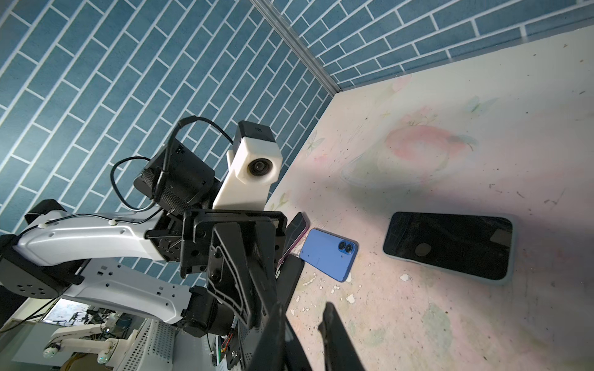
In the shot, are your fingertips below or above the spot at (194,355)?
Above
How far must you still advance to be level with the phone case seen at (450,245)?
Around 15 centimetres
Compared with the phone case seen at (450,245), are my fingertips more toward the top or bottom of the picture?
Bottom
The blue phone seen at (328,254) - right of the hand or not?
Yes
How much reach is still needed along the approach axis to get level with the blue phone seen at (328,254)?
Around 26 centimetres
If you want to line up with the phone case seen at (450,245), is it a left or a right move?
Right
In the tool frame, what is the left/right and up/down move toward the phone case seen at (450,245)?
Right 19 centimetres; down 9 centimetres
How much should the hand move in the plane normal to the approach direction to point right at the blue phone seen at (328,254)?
Right 6 centimetres; down 20 centimetres
